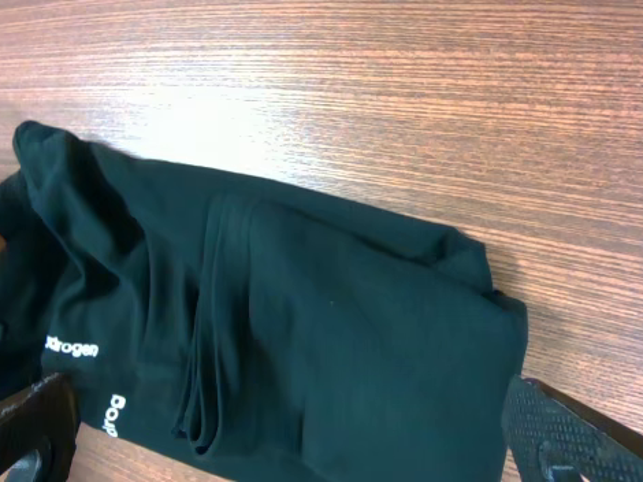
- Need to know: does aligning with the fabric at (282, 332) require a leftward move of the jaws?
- Yep.
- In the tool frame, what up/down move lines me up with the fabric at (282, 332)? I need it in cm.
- Down 7.4 cm.
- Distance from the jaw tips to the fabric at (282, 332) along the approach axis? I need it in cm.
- 12.2 cm.
